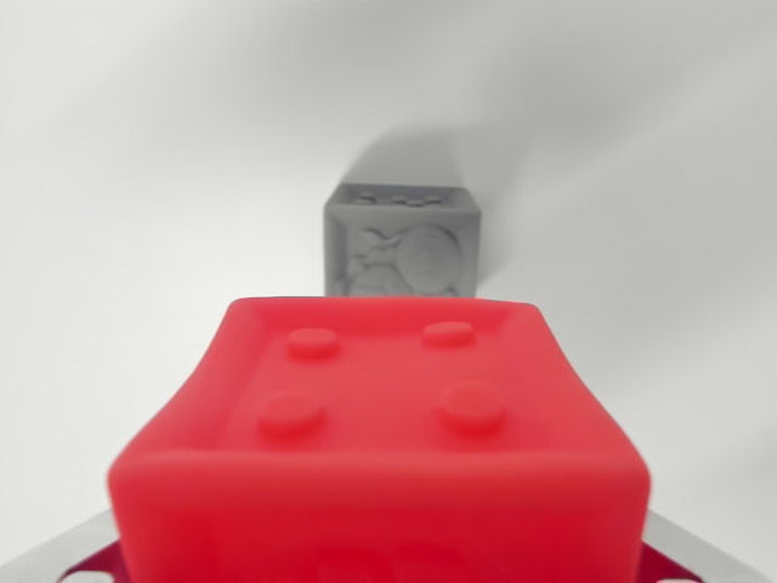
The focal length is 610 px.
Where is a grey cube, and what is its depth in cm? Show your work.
Pixel: (395, 239)
Endpoints: (325, 239), (477, 239)
Size in pixels = 477 - 325 = 152 px
Actual size ≈ 5.2 cm
Distance = focal length × actual size / size in pixels = 610 × 5.2 / 152 = 20.9 cm
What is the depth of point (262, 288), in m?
0.269
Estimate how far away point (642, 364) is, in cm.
27.9
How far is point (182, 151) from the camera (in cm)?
25.1
